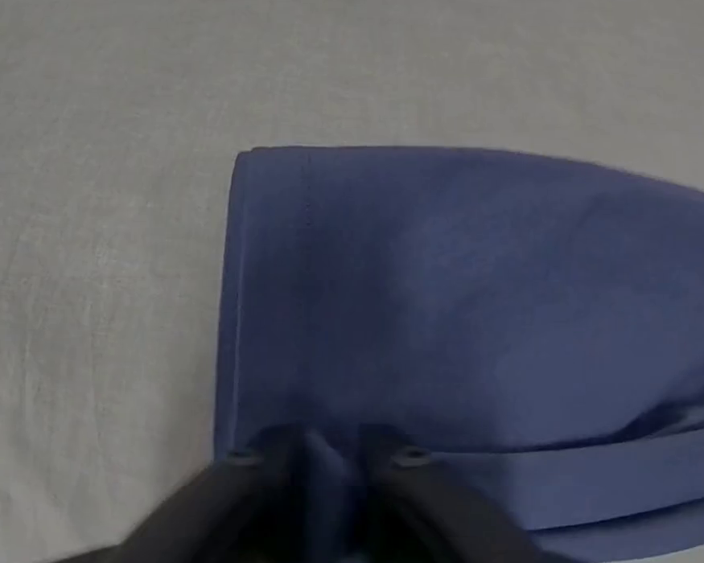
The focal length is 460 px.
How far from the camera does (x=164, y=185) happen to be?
168mm

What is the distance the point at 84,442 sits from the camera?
0.393 ft

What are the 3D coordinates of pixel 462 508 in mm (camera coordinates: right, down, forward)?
(23, 47, 86)

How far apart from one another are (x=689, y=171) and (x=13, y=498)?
0.34 meters

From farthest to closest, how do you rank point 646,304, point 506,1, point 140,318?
point 506,1
point 646,304
point 140,318

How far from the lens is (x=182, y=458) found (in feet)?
0.40

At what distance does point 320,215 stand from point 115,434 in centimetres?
10.1

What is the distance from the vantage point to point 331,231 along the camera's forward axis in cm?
16.0

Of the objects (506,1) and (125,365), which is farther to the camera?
(506,1)

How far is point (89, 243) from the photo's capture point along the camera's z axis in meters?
0.15

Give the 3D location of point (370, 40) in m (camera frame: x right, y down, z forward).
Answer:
(0.011, -0.131, 0.225)

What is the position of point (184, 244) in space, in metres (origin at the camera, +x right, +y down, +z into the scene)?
(-0.060, -0.012, 0.157)

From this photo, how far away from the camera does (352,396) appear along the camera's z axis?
0.14 m

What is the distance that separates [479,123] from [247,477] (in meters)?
0.18

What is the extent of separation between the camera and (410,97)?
0.20 metres

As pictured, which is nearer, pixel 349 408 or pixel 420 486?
pixel 420 486

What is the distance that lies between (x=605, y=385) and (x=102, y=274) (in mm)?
190

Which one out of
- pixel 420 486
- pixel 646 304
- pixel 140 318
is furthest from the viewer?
pixel 646 304

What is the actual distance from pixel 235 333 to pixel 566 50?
261 millimetres

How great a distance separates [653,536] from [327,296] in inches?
6.21

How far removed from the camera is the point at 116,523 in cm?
11.1

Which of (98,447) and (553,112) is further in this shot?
(553,112)

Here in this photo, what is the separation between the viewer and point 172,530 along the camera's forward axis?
0.07 meters
